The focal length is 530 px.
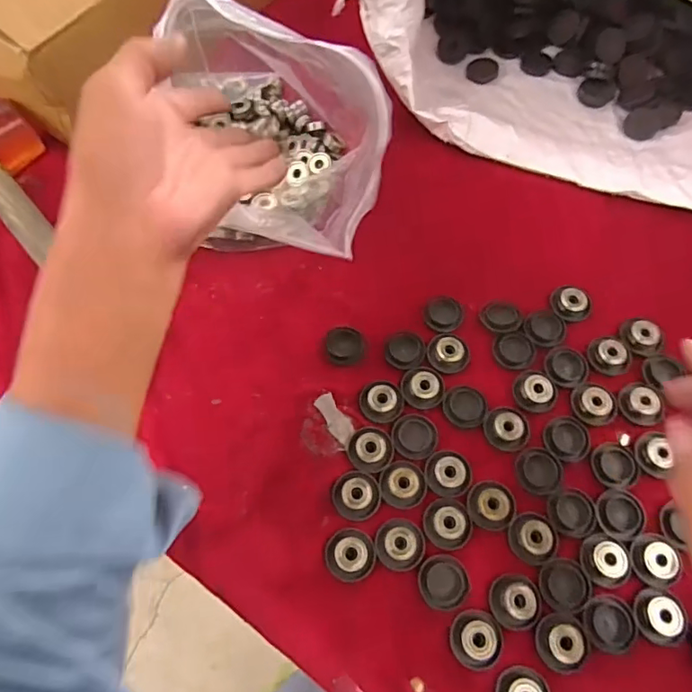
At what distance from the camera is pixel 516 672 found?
33.1 centimetres

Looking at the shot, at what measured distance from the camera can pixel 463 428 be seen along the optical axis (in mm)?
399

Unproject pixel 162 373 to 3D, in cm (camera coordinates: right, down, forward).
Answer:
(-14.1, 2.1, 40.8)

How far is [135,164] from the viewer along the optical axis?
253 mm

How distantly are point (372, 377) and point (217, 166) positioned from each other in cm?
19.3

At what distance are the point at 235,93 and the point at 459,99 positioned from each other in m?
0.220

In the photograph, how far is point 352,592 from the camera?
356 mm

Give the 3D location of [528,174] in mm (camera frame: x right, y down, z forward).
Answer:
(171, -160, 496)

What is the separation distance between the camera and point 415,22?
46.4cm

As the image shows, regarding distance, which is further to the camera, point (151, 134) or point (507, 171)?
point (507, 171)

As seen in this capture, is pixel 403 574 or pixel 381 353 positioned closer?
pixel 403 574

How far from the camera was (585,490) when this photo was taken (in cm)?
37.8

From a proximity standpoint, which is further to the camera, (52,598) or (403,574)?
(403,574)

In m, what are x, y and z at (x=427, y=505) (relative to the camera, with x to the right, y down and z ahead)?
(0.057, 0.112, 0.374)

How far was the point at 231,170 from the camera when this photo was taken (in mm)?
319

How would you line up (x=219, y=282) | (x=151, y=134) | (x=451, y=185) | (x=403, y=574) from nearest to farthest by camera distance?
(x=151, y=134) → (x=403, y=574) → (x=219, y=282) → (x=451, y=185)

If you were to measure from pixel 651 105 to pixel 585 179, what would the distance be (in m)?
0.120

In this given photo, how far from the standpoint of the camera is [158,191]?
0.862 ft

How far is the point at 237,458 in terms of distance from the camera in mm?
393

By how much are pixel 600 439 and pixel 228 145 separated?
0.337m

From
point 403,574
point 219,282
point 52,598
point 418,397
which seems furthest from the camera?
point 219,282

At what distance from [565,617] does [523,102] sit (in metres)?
0.474

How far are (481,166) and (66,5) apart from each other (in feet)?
1.249
